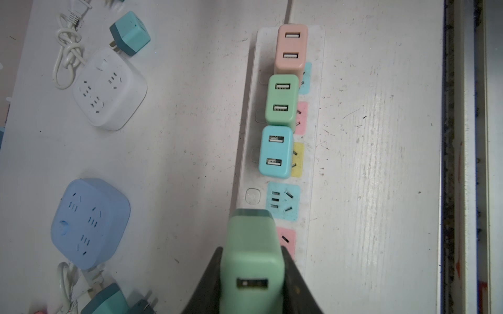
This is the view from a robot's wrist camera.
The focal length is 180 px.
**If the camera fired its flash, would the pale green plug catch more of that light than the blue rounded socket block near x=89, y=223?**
yes

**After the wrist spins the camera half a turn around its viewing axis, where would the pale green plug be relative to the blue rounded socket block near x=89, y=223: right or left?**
left

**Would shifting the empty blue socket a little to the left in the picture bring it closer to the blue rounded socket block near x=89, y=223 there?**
yes

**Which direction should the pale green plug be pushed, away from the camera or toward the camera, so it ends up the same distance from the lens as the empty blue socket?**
away from the camera

